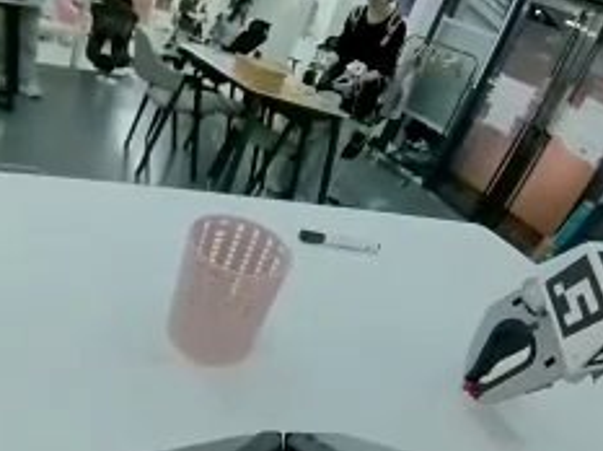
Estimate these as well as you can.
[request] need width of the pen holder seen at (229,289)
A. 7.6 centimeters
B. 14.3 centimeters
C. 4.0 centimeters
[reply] A
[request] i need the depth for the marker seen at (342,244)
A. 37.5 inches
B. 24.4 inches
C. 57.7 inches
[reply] B
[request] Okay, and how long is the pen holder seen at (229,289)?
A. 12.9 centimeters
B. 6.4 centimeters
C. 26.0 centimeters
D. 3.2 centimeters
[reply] A
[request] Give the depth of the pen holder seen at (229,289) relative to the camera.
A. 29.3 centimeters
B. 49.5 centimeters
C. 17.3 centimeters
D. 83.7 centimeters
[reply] A
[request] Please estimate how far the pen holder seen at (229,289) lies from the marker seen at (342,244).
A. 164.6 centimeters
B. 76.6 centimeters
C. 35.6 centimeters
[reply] C
